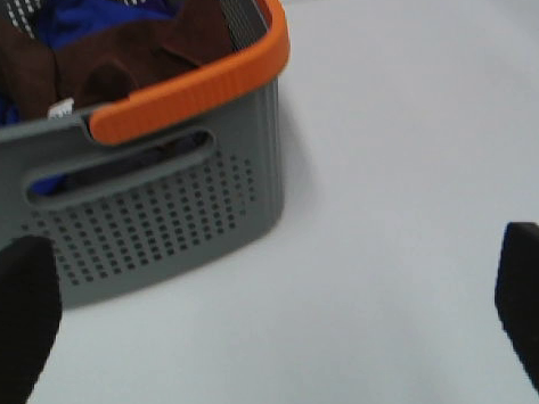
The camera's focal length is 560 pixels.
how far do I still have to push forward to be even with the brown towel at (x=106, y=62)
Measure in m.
Around 0.355m.
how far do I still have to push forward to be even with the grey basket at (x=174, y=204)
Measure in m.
Around 0.252m.
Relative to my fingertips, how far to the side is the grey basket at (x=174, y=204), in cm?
Left: 6.6cm.
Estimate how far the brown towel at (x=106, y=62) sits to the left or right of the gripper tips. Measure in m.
Left: 0.133m.
